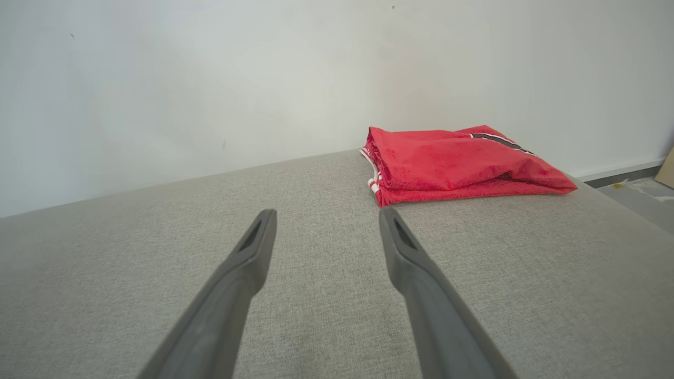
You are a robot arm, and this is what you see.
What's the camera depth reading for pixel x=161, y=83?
47.7 cm
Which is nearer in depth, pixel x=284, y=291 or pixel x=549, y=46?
Pixel x=284, y=291
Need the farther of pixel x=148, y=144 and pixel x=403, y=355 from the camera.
Pixel x=148, y=144
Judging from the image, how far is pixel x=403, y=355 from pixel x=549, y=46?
71.0 cm
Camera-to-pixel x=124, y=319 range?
19.4 cm
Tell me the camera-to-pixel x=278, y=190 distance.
32.7 cm
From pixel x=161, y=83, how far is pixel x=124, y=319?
46.0 cm
